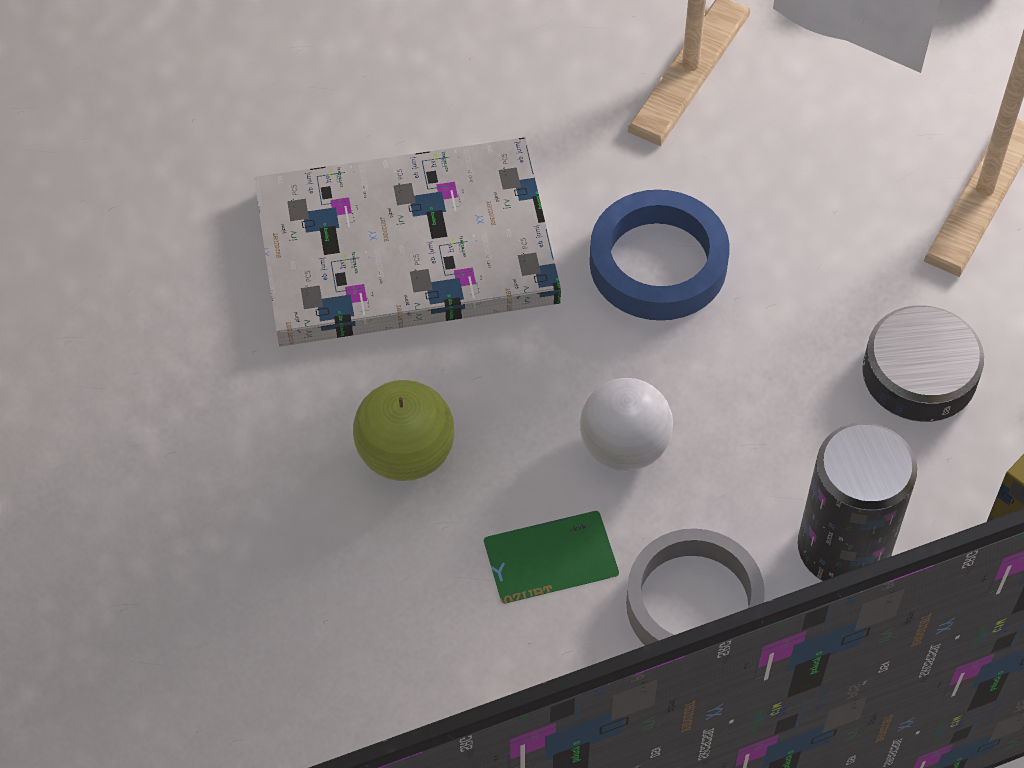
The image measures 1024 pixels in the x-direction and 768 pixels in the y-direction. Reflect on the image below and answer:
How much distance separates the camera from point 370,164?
1.62 meters

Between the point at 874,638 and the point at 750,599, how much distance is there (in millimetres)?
402

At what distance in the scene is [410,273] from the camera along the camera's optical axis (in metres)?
1.56

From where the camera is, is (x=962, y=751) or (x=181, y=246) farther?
(x=181, y=246)

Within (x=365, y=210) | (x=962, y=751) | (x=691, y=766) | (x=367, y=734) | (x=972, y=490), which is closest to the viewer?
(x=691, y=766)

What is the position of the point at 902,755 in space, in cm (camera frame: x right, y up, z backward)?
(22.6, -21.5, -119.4)

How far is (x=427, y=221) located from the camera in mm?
1587

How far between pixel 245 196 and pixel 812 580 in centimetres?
54.0

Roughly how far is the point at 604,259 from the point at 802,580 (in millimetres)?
292

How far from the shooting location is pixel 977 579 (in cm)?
100.2

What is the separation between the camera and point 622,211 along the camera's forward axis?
1.59 metres

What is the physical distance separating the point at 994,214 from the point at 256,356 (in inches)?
22.93

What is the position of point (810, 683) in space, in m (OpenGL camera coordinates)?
(0.150, -0.150, -1.034)

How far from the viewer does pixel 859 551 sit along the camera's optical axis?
4.563 feet

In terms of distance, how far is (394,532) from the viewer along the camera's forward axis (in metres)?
1.47

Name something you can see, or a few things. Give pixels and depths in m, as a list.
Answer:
- ball [626,424]: 1.441 m
- book [405,241]: 1.577 m

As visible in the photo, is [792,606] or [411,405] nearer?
[792,606]

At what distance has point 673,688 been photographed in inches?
38.15
